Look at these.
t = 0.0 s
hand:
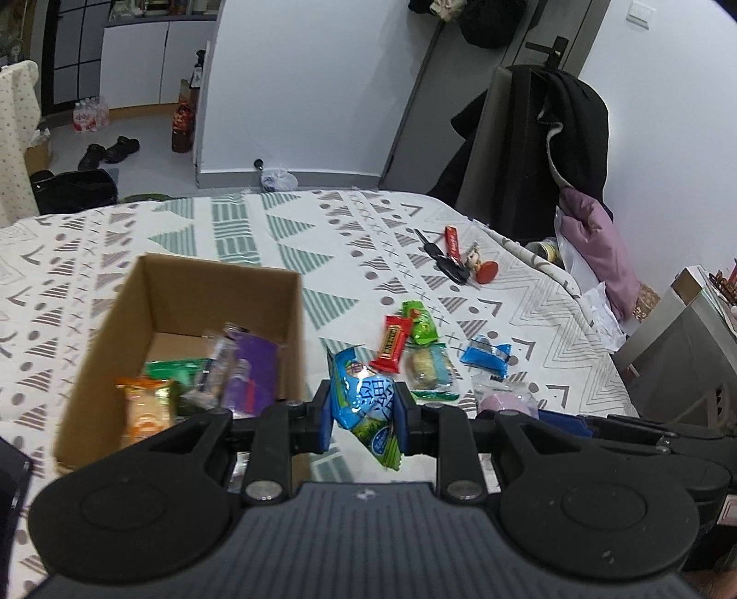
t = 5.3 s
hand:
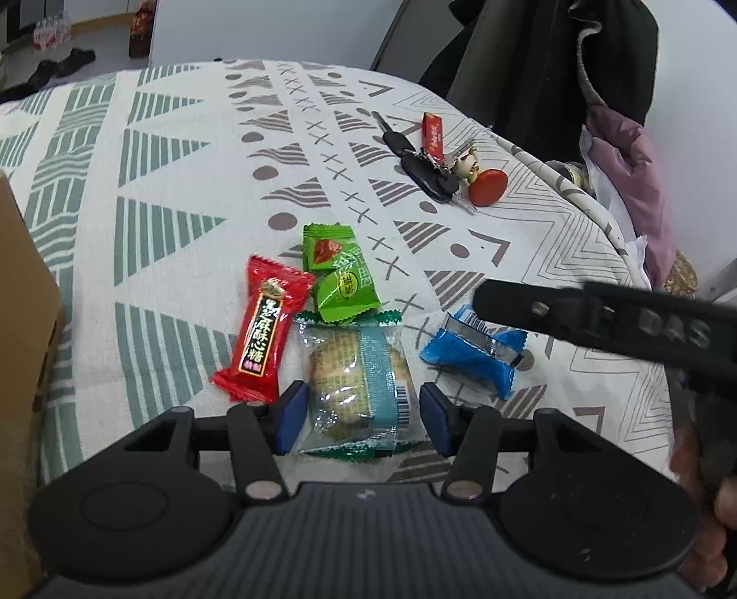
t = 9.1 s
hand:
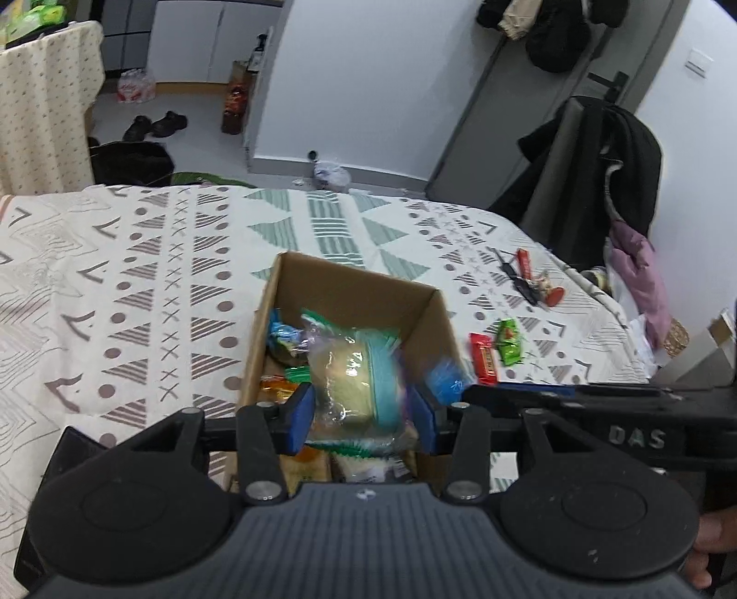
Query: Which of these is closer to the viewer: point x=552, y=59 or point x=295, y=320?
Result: It looks like point x=295, y=320 is nearer.
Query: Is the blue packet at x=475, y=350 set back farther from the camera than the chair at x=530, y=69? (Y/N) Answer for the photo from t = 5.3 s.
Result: N
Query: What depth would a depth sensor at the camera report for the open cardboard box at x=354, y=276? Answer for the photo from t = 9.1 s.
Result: Looks like 0.312 m.
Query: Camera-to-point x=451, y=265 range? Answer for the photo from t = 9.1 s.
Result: I'd estimate 0.526 m.
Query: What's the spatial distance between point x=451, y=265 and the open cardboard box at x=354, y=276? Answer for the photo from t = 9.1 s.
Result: Close to 0.261 m.
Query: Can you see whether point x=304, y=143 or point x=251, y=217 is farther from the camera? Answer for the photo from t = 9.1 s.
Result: Looks like point x=304, y=143.
